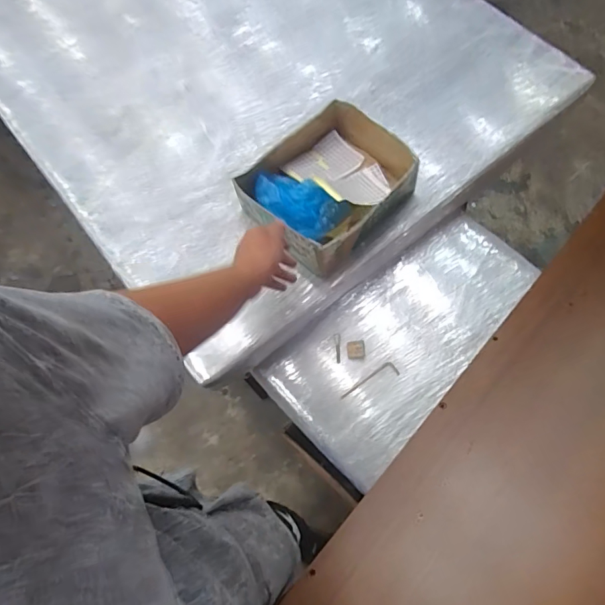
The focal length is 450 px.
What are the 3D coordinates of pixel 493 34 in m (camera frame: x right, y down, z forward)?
(0.434, -0.604, 1.014)

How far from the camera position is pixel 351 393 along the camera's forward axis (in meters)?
0.790

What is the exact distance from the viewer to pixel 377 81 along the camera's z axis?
976 millimetres

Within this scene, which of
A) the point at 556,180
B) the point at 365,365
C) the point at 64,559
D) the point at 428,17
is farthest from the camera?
the point at 556,180

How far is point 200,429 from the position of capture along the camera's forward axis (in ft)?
5.087

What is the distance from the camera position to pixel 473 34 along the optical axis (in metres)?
1.019

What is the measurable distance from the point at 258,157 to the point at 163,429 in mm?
1089

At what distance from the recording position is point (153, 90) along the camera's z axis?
1.069 m

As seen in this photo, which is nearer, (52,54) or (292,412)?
(292,412)

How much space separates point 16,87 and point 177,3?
1.403 feet

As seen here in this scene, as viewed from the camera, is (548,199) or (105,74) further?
(548,199)

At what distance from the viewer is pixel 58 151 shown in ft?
3.335

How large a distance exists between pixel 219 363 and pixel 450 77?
77.8 cm

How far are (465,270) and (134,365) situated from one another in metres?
0.687

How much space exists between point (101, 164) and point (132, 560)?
37.24 inches

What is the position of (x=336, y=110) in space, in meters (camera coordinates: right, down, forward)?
(0.067, -0.361, 0.866)

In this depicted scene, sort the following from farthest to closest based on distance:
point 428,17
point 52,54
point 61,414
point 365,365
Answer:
point 52,54 > point 428,17 > point 365,365 > point 61,414

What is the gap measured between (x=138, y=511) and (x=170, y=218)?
28.00 inches

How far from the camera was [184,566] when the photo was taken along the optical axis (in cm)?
34.4

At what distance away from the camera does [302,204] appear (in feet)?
2.557

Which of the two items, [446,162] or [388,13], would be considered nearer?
[446,162]

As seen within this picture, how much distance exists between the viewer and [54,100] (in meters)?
1.086

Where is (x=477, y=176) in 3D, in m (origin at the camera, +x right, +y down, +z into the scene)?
(0.347, -0.247, 0.869)
